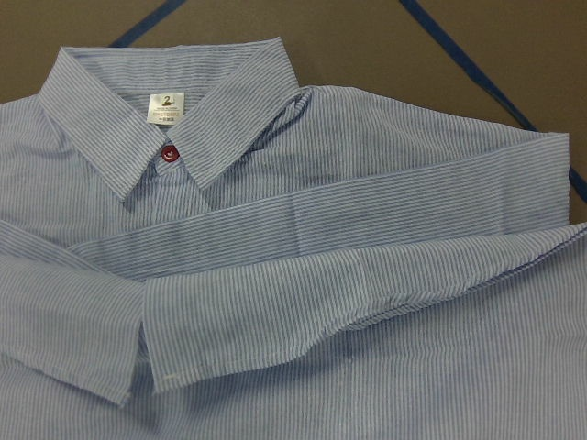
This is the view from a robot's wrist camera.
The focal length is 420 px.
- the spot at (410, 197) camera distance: 27.9 centimetres
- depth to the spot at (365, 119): 29.5 centimetres
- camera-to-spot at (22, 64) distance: 31.6 centimetres
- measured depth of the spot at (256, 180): 28.8 centimetres
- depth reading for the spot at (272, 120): 28.9 centimetres
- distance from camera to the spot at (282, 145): 28.9 centimetres
